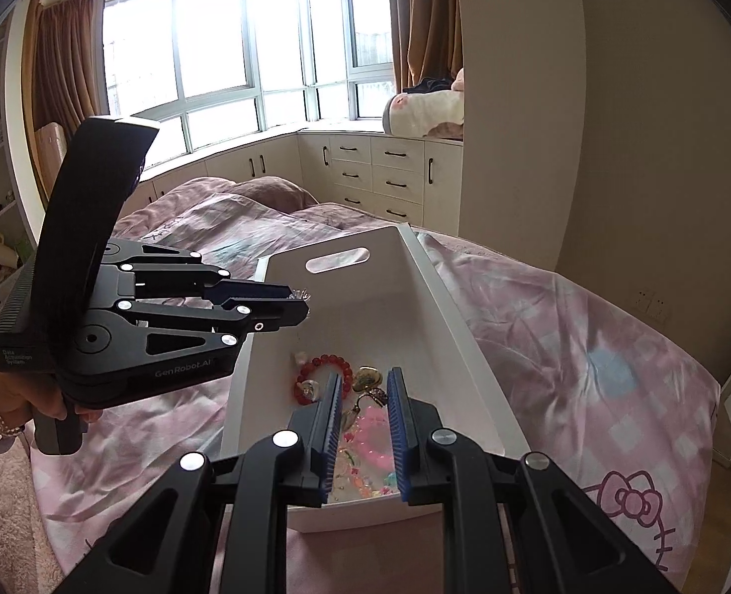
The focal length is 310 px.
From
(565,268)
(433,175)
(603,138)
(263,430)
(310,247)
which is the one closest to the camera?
(263,430)

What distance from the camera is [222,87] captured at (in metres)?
1.845

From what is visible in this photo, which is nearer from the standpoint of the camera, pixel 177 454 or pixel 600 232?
pixel 177 454

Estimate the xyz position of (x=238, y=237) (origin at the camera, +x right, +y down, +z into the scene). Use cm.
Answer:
(-25.7, -12.2, 57.5)

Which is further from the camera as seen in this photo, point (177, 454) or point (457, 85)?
point (457, 85)

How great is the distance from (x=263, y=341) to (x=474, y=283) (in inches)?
11.20

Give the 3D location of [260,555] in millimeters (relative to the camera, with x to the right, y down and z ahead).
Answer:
(-19, 48, 39)

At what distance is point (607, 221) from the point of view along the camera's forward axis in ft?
2.244

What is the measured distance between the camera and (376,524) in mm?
189

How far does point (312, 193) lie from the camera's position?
210.2cm

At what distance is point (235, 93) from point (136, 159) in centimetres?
266.3

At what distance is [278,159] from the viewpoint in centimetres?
190.5

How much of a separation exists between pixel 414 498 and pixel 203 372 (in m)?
0.091

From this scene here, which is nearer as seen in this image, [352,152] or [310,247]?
[310,247]

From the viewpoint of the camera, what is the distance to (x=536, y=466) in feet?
0.199

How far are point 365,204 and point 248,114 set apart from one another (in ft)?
4.777

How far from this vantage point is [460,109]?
1.090 m

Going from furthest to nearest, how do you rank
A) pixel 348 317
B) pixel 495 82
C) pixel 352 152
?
pixel 352 152 > pixel 495 82 > pixel 348 317

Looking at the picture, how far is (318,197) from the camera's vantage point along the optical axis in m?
2.070

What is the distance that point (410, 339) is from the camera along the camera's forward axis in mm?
345

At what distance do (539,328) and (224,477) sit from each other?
0.362 m

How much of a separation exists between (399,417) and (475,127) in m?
0.960

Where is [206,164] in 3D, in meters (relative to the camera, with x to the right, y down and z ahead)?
(-0.975, -0.815, 1.572)
